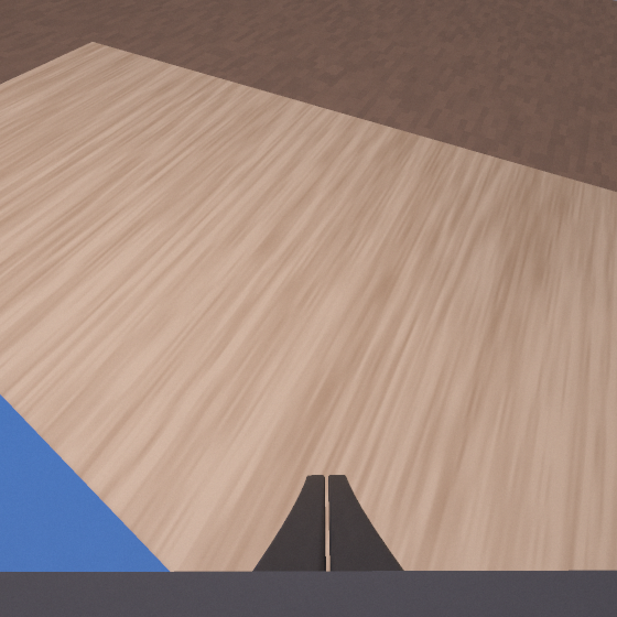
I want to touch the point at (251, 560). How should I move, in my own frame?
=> 3.1 centimeters to the left, 5.9 centimeters down, 7.7 centimeters forward.
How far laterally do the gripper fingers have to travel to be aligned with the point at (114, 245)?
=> 14.1 centimeters to the left.
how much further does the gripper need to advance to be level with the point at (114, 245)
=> About 21.4 centimeters.
